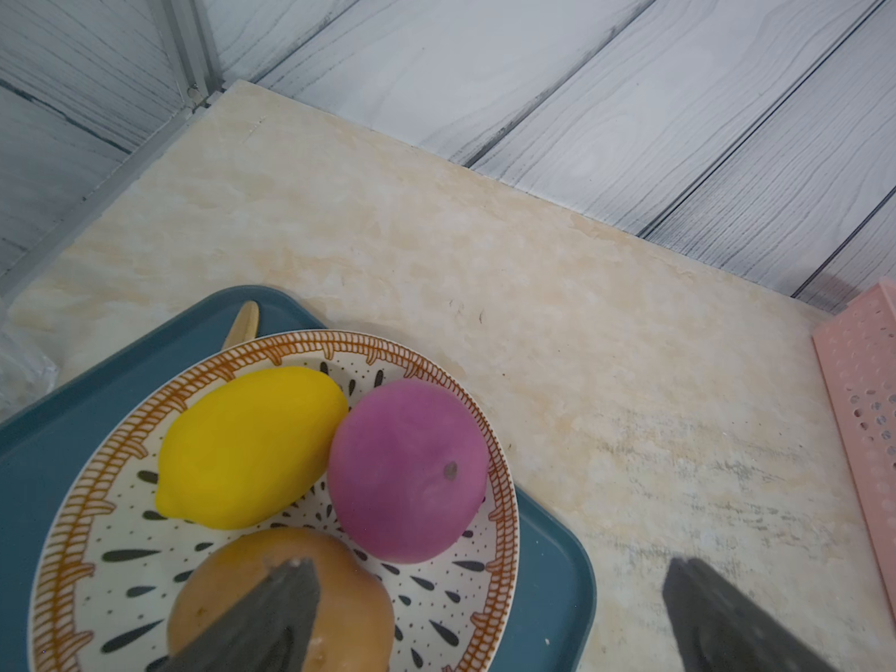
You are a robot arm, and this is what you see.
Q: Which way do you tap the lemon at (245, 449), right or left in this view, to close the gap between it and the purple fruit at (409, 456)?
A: right
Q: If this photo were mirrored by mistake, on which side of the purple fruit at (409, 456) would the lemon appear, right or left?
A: right
